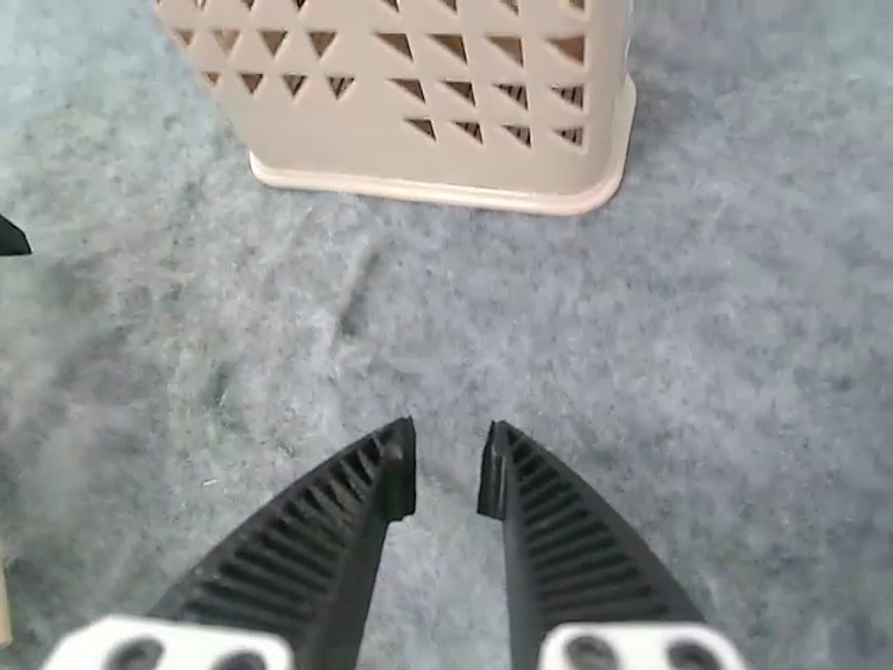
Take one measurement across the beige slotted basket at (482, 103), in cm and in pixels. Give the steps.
True size ≈ 14.4 cm
Opposite edges: (223, 107), (634, 107)
Size in pixels = 634 − 223 = 411 px
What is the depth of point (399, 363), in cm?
19.7
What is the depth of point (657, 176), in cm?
21.5
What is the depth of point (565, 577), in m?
0.089
